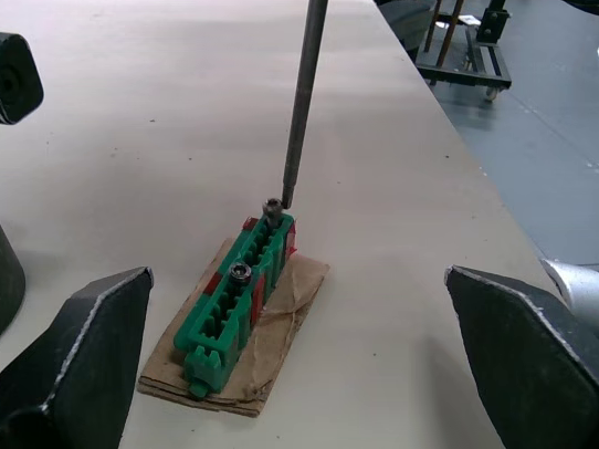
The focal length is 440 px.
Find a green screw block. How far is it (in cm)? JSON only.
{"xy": [213, 335], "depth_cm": 9.4}
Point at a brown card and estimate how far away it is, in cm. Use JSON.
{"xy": [258, 368], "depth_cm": 9.8}
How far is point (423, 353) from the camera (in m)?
0.105
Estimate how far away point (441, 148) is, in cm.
17.7
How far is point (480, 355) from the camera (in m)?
0.087
